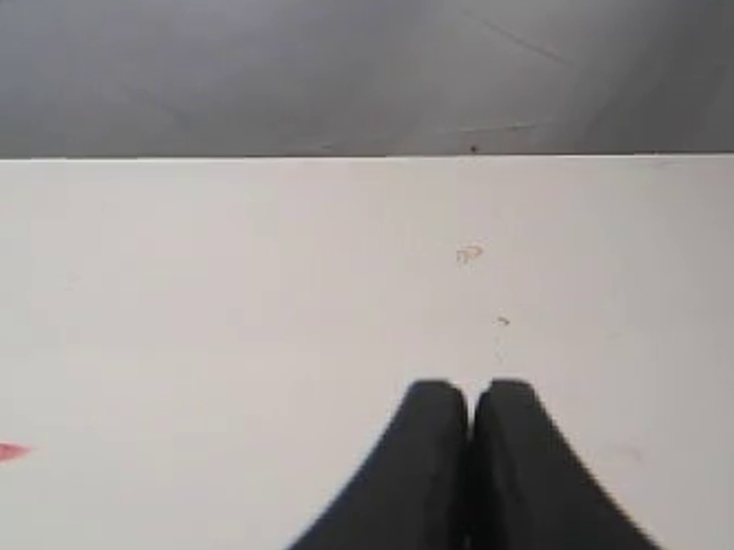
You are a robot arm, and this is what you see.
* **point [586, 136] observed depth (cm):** 101.2
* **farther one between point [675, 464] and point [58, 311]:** point [58, 311]
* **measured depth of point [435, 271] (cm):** 57.3
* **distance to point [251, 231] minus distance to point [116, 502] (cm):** 19.0
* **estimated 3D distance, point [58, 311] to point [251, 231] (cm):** 11.6
